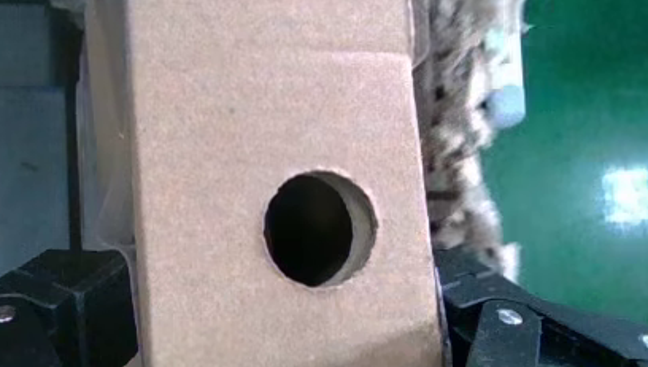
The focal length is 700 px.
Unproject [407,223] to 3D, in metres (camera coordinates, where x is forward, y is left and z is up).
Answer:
(0.124, -0.014, -0.007)

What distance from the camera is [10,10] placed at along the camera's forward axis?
0.321 meters

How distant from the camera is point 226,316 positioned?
111 mm

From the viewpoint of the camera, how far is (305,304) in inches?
4.57

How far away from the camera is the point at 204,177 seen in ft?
0.368

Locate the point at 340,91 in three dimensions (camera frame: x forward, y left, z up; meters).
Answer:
(0.122, -0.002, 0.016)

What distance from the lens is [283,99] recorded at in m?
0.118

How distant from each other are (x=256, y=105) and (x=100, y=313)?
0.150ft

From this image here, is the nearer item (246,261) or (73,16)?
(246,261)

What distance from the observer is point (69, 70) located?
0.334m

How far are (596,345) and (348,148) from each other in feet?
0.164

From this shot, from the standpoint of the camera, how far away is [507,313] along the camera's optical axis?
12.1cm

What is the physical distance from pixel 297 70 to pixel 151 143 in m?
0.028

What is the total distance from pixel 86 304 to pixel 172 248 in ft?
0.067

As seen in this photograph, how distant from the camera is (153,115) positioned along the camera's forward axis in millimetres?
110

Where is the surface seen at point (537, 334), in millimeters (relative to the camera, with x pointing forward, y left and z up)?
(115, -33, -24)

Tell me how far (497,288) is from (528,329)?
0.059 feet

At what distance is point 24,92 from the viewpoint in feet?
1.075
